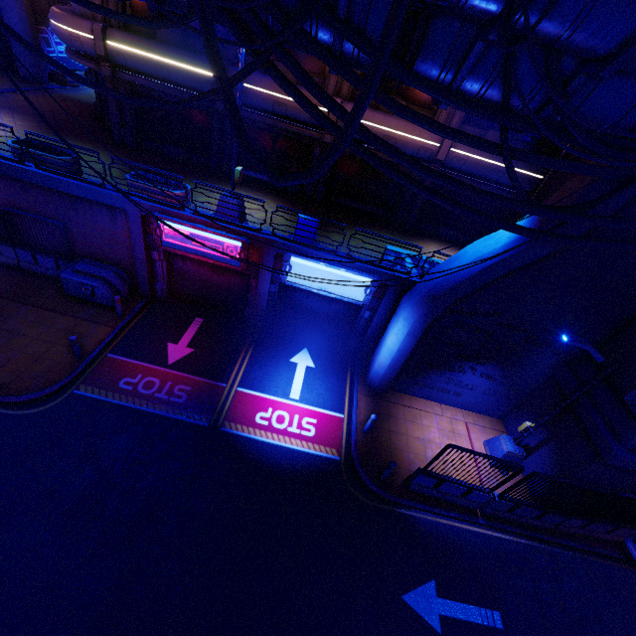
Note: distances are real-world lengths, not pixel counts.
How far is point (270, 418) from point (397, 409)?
529cm

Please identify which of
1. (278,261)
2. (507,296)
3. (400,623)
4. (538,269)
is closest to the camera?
(400,623)

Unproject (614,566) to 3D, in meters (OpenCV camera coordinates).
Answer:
(10.07, 8.45, 10.80)

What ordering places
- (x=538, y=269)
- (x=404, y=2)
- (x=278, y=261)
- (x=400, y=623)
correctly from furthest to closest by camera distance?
(x=278, y=261) → (x=538, y=269) → (x=400, y=623) → (x=404, y=2)

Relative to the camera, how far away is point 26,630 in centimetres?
677

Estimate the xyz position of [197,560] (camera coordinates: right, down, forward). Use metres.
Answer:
(-3.15, 6.34, 8.30)

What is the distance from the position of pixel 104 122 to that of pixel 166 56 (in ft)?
25.3

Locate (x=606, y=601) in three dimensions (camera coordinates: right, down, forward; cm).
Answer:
(901, 886, 993)

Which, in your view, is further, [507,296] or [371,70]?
[507,296]

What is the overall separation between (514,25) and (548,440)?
41.9 ft

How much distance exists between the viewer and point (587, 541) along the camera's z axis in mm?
11055

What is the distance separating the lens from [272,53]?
15.5 feet

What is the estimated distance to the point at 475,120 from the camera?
14.3 m

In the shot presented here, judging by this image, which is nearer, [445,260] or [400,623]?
[400,623]

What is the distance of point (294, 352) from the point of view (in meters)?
14.6

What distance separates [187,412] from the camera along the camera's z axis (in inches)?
442

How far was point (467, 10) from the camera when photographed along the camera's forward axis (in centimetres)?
392

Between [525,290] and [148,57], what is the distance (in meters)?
17.3

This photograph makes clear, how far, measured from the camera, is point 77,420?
10.2m

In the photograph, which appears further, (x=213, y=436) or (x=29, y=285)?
(x=29, y=285)

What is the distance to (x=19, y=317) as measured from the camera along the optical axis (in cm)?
1227

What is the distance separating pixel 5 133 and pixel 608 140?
21274mm

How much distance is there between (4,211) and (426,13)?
1624cm
